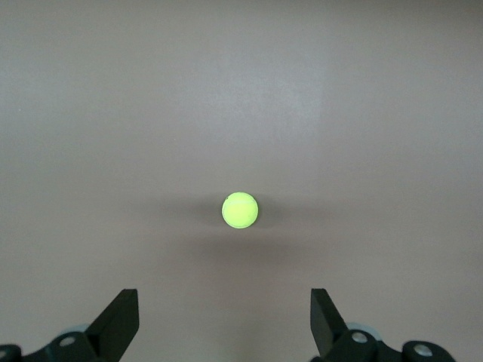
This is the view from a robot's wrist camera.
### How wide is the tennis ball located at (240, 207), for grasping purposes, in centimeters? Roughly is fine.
roughly 6 cm

